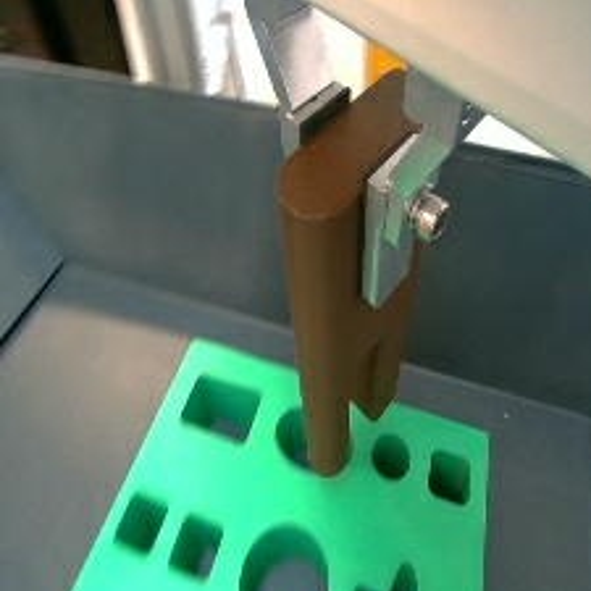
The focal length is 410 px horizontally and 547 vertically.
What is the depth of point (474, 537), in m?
0.25
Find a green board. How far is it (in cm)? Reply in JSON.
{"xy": [216, 495], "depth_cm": 26.3}
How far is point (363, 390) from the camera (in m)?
0.21
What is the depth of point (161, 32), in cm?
35.5
